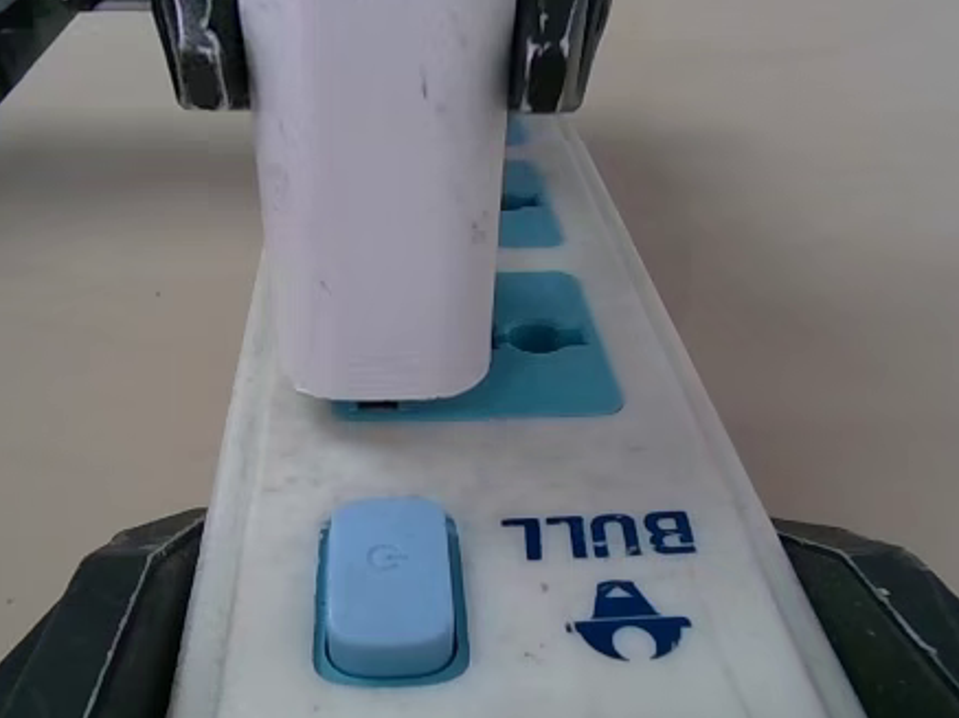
Question: Which of the charger or the strip would a wiper moving upward from the image's bottom border reach sooner?
A: the strip B: the charger
Answer: A

Question: A helper must lay a rope straight from the camera to one object. Which requires the shortest rope, the charger or the blue sockets?
A: the charger B: the blue sockets
Answer: A

Question: Imagine walking toward the camera from a point far beyond both objects along its line of sight. Which would you reach second, the blue sockets or the blue switch?
A: the blue sockets B: the blue switch
Answer: B

Question: In the camera's view, which way would the blue sockets need to slide to line up with the blue switch: left or right?
A: right B: left
Answer: B

Question: An instruction says 'move ___ from the blue switch to reach the blue sockets' in the camera's view. Which word would make it wrong, left or right?
A: left B: right
Answer: A

Question: To drag a selection box from the center of the blue sockets to the center of the strip in top-origin pixel coordinates, would the y displacement be positive or negative?
A: positive B: negative
Answer: A

